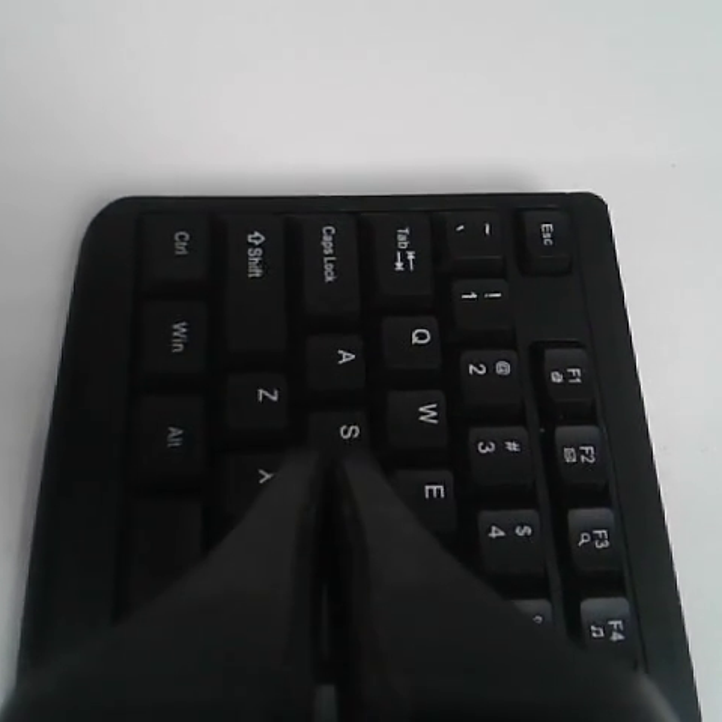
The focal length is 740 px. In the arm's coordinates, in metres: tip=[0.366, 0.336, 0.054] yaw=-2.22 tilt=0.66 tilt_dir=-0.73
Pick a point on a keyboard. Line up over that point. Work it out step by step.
Keyboard: pixel (444, 334)
Spot straight below the gripper: (299, 544)
Gap right in the picture: about 0.034 m
Gap up in the picture: about 0.051 m
Picture right, in the arm's axes = (cos(yaw), sin(yaw)) = (cos(-2.22), sin(-2.22)) = (-0.605, -0.797)
Picture up, in the arm's axes = (-sin(yaw), cos(yaw)) = (0.797, -0.605)
Move = gap right * picture right + gap up * picture up = 0.034 * (-0.605, -0.797) + 0.051 * (0.797, -0.605) = (0.020, -0.058) m
Target = tip + move = (0.366, 0.336) + (0.020, -0.058) = (0.386, 0.278) m
Length of the move = sqrt(0.020^2 + (-0.058)^2) = 0.061 m
Lined up already (within 0.02 m)? 0.061 >= 0.02, so no
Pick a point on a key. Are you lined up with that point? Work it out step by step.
Key: pixel (253, 236)
Spot straight below the gripper: (299, 544)
Gap right in the picture: about -0.014 m
Gap up in the picture: about 0.075 m
Picture right, in the arm's axes = (cos(yaw), sin(yaw)) = (cos(-2.22), sin(-2.22)) = (-0.605, -0.797)
Picture up, in the arm's axes = (-sin(yaw), cos(yaw)) = (0.797, -0.605)
Move = gap right * picture right + gap up * picture up = -0.014 * (-0.605, -0.797) + 0.075 * (0.797, -0.605) = (0.068, -0.034) m
Target = tip + move = (0.366, 0.336) + (0.068, -0.034) = (0.434, 0.302) m
Length of the move = sqrt(0.068^2 + (-0.034)^2) = 0.076 m
Lined up (within 0.02 m)? 0.076 >= 0.02, so no
